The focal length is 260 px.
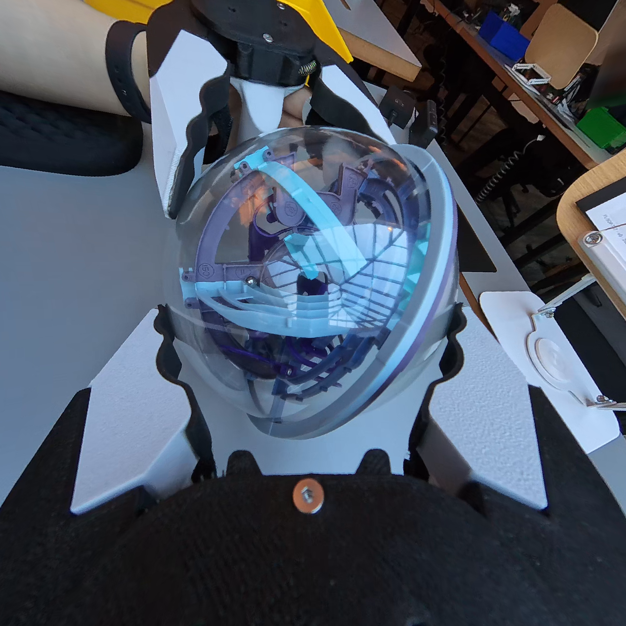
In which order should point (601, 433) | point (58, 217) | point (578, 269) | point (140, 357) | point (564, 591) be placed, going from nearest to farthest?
point (564, 591) → point (140, 357) → point (58, 217) → point (601, 433) → point (578, 269)

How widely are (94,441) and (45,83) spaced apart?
1.036ft

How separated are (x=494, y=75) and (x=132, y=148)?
2207 mm

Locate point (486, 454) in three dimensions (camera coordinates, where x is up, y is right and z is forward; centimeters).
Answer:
(-3.2, 4.0, 6.0)

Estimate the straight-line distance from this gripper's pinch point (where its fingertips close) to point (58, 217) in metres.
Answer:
0.230

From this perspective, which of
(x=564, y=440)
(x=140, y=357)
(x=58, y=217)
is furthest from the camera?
(x=58, y=217)

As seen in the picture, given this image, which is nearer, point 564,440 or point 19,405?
point 564,440

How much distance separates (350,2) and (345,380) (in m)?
0.972

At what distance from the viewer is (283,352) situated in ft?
0.343

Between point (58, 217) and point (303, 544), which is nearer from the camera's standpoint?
point (303, 544)

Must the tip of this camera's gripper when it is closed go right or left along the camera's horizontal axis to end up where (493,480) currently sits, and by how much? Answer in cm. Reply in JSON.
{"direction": "right", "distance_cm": 4.0}

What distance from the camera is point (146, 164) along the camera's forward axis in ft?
0.904

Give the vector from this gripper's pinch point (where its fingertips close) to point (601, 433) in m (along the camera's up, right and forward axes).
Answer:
(-0.172, 0.380, 0.192)

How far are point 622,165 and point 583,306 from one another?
940 mm

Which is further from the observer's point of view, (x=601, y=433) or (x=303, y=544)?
(x=601, y=433)

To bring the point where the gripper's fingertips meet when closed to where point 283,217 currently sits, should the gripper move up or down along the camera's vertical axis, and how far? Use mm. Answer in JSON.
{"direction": "up", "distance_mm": 25}

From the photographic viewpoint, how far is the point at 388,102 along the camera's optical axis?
54.4 centimetres

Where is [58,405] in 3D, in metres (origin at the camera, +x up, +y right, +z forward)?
(-0.059, -0.162, 0.167)

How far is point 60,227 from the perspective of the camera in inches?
8.51

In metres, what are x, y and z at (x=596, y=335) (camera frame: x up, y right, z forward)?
(-0.076, 0.979, 0.907)

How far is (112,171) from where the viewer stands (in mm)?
253

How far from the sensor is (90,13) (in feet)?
0.649

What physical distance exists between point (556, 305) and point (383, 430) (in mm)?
347

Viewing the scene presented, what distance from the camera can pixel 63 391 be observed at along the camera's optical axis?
0.171m

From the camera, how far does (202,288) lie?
0.109m

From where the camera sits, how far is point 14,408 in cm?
15.9

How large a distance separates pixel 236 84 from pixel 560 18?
7.124ft
